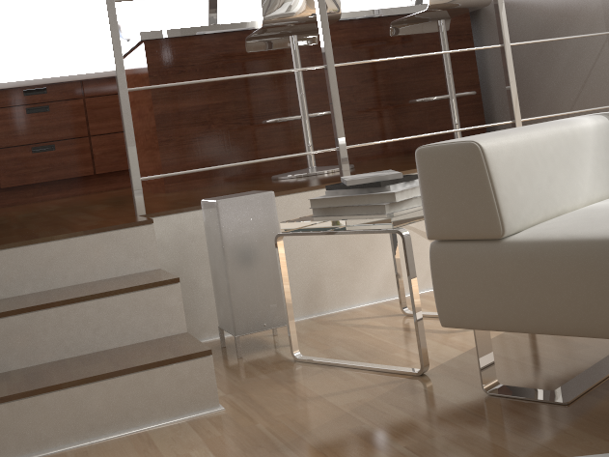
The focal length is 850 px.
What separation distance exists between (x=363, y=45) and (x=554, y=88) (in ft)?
3.26

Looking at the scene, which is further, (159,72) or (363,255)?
(159,72)

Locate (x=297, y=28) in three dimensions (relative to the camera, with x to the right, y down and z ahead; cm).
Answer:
(-3, -92, 384)

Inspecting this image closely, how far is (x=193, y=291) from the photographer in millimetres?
2847

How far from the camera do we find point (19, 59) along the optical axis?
235 inches

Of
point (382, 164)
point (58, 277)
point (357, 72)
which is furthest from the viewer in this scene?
point (357, 72)

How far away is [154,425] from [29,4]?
4747mm

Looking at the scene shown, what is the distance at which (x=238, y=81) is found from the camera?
4189 mm

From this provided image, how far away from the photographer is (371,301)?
3.09 metres

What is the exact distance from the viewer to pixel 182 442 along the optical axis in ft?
6.30

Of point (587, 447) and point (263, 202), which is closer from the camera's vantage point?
point (587, 447)

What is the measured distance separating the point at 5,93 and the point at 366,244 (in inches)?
129

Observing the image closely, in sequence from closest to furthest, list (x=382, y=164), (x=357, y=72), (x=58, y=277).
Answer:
(x=58, y=277)
(x=382, y=164)
(x=357, y=72)

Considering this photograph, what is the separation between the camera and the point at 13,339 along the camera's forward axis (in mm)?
2166

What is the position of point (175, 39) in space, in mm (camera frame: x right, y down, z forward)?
(-635, -927, 4058)

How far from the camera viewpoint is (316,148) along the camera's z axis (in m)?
4.36

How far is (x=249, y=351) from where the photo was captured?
266 centimetres

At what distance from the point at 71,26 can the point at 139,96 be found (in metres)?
2.15

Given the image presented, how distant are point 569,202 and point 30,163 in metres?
4.29

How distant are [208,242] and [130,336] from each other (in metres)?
0.50

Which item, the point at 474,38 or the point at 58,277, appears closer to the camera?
the point at 58,277

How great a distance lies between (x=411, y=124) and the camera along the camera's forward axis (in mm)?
4558

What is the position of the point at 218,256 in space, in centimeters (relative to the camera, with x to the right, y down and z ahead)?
(-26, 8, 260)
